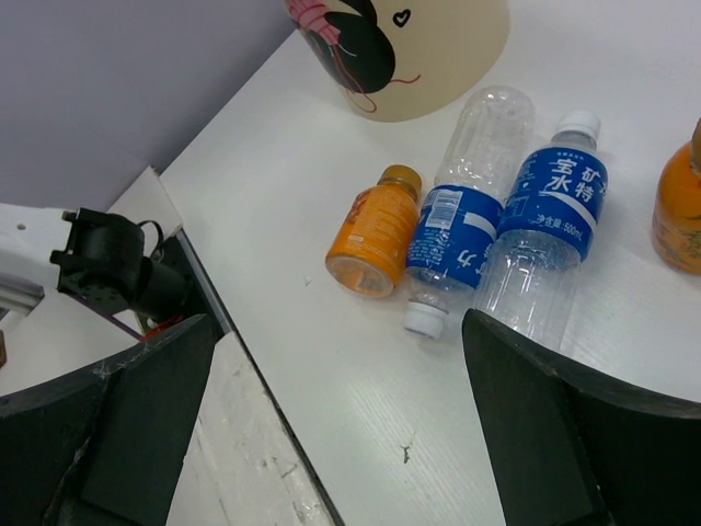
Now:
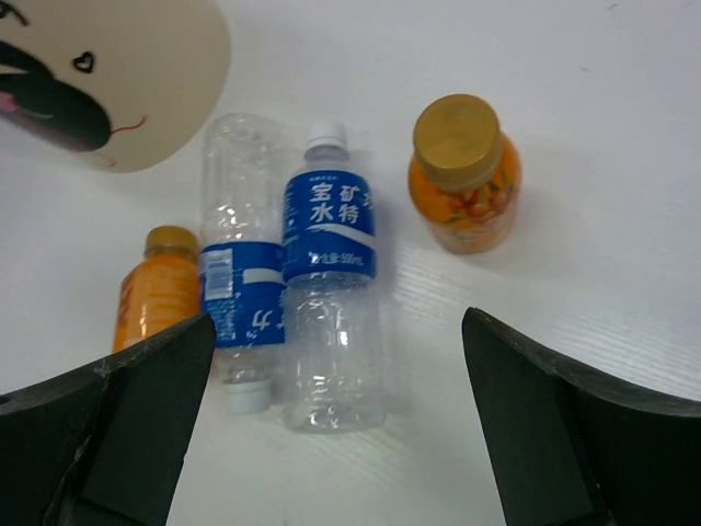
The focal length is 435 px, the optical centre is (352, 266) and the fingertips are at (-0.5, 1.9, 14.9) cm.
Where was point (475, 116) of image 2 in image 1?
out of view
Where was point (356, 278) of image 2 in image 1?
[568, 251]
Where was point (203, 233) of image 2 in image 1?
[438, 176]
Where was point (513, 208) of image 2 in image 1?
out of view
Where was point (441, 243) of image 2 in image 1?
[664, 253]
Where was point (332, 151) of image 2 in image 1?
[583, 139]
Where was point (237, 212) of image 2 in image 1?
[476, 165]
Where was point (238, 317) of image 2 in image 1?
[448, 248]
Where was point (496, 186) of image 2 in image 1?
out of view
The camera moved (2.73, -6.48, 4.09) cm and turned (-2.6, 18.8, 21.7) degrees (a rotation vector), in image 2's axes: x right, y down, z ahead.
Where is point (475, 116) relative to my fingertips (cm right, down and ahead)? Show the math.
In image 1: out of view, so can't triangulate
Depth ≈ 19.3 cm
Right of the camera = (x − centre x) × depth ÷ focal length = (475 − 352) × 19.3 ÷ 435 = 5.5 cm
Down from the camera = (y − centre y) × depth ÷ focal length = (116 − 266) × 19.3 ÷ 435 = -6.7 cm
From the fingertips = (right, down, depth) − fingertips = (5.5, -6.7, 19.3) − (-0.5, 1.9, 14.9) = (6.0, -8.6, 4.4) cm
Between the fingers? no
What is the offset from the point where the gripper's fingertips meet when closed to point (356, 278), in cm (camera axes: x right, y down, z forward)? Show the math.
In image 1: (568, 251)
Lens distortion: small
Without the rotation = (568, 251) rotated by (2.6, -18.8, -21.7) degrees = (392, 187)
Disparity in y = 187 − 278 = -91 px
Pixels from centre = 187 − 266 = -79 px
Depth = (focal length × move down − pixels from centre × move ahead) ÷ disparity = (435 × (-6.48) − (-79) × 4.09) ÷ (-91) = (-2818.8 − (-323.11)) ÷ (-91) = -2495.69 ÷ (-91) = 27.4 cm
Right of the camera = (x − centre x) × depth ÷ focal length = (356 − 352) × 27.4 ÷ 435 = 0.3 cm
Down from the camera = (y − centre y) × depth ÷ focal length = (278 − 266) × 27.4 ÷ 435 = 0.8 cm
From the fingertips = (right, down, depth) − fingertips = (0.3, 0.8, 27.4) − (-0.5, 1.9, 14.9) = (0.8, -1.1, 12.5) cm
Between the fingers? no
